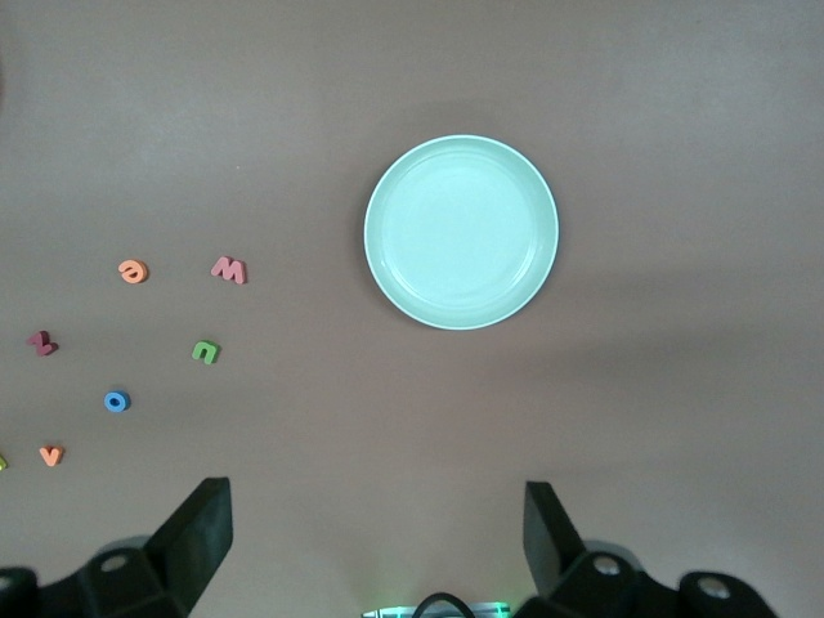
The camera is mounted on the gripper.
Quick one: is the green plate at (460,231) under 19 in wide? -> yep
